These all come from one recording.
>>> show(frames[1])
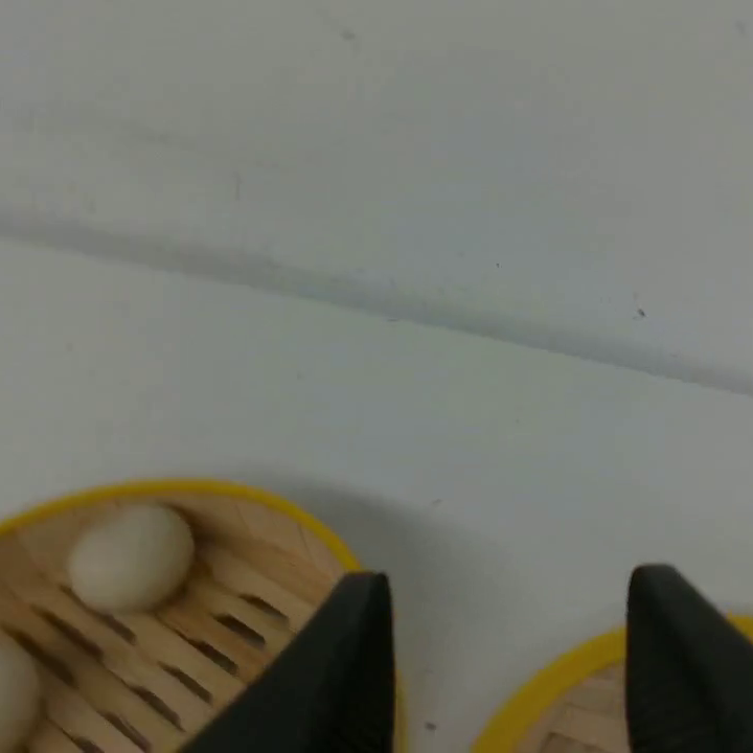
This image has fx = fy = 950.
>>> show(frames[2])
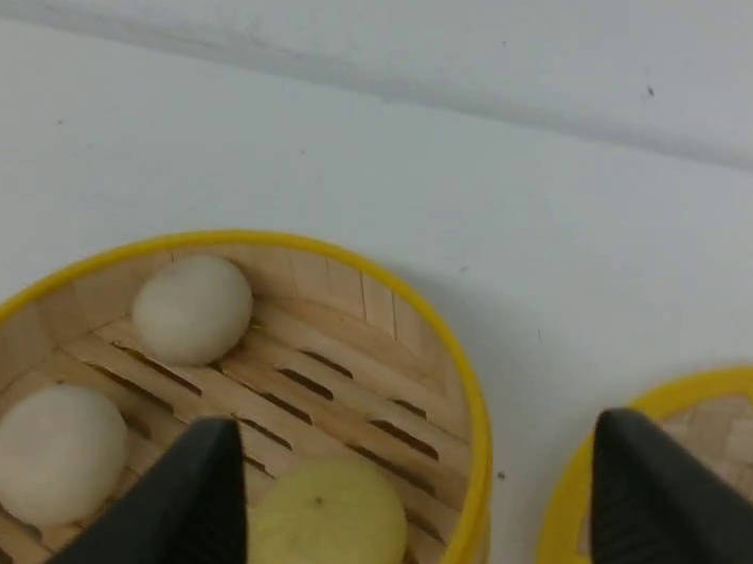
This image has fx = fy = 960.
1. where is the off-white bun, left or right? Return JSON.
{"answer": "left"}
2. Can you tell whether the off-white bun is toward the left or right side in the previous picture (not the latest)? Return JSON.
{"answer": "left"}
